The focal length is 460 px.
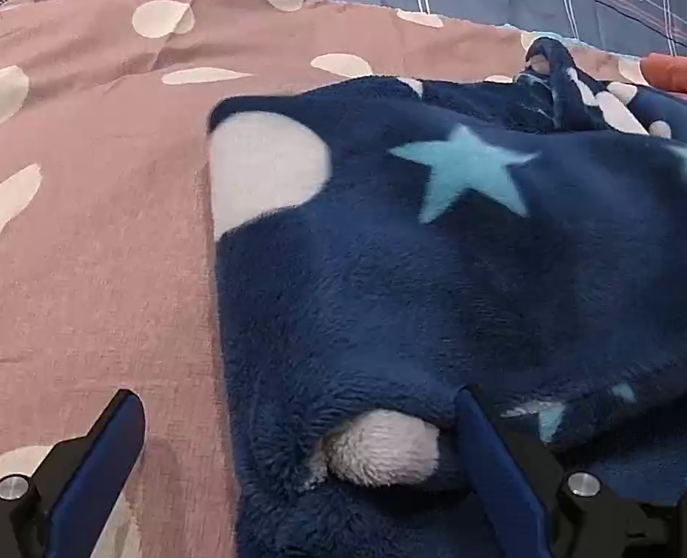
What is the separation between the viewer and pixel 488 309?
0.119 metres

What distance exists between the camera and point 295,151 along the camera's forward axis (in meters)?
0.156

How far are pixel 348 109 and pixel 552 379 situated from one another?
12.4 cm

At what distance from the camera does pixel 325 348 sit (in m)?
0.105

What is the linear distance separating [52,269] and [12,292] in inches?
0.76

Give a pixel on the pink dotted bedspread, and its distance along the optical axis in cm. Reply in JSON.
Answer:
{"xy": [24, 266], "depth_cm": 15.1}

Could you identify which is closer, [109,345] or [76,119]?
[109,345]

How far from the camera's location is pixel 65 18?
1.086ft

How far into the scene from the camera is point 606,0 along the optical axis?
67.5 centimetres

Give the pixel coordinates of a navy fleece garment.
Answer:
[565, 295]

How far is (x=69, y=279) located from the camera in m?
0.148

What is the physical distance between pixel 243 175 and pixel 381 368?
3.39 inches

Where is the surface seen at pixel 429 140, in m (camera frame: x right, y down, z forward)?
(0.031, -0.049, 0.157)

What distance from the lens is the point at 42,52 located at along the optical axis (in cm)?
30.2

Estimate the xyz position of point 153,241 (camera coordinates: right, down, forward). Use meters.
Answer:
(-0.072, -0.014, 0.163)

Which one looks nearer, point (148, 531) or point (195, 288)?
point (148, 531)

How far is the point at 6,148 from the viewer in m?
0.228

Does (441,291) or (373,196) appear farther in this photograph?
(373,196)

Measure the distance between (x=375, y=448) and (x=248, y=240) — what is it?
72 mm
